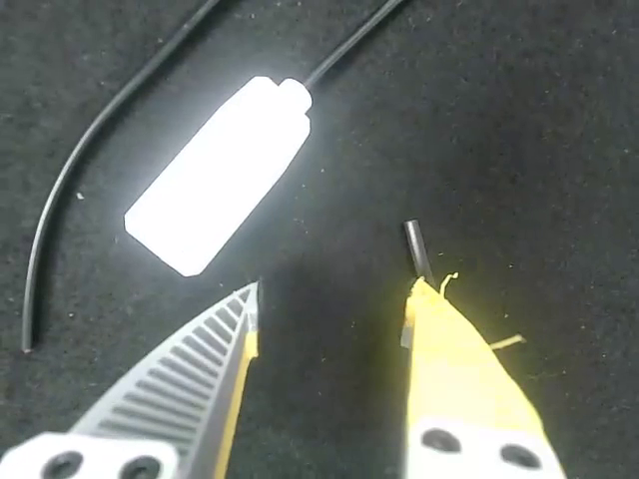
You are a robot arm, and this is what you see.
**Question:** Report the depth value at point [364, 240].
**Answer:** From the viewpoint of this photo, point [364, 240] is 0.143m away.

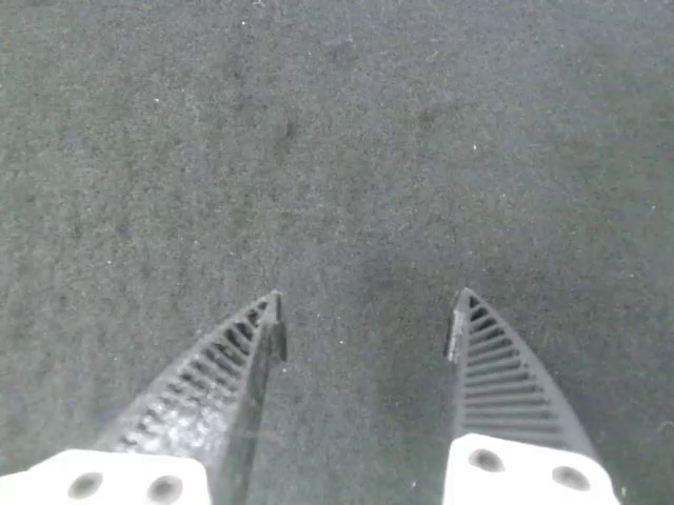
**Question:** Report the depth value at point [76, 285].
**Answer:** From the viewpoint of this photo, point [76, 285] is 0.175m away.

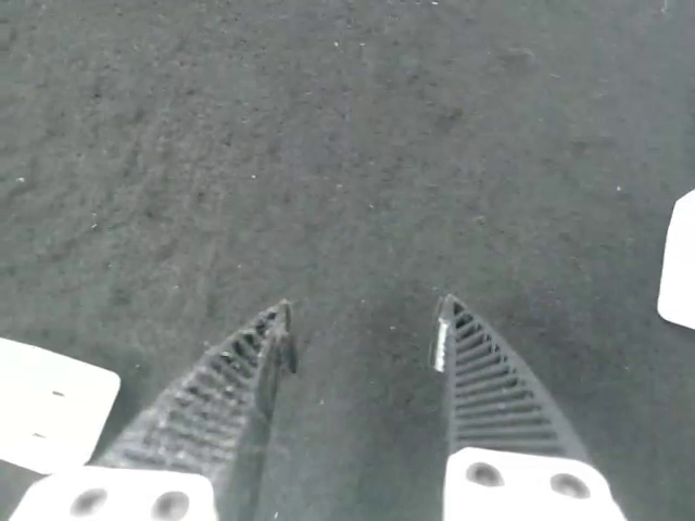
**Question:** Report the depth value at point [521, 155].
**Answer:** From the viewpoint of this photo, point [521, 155] is 0.190m away.

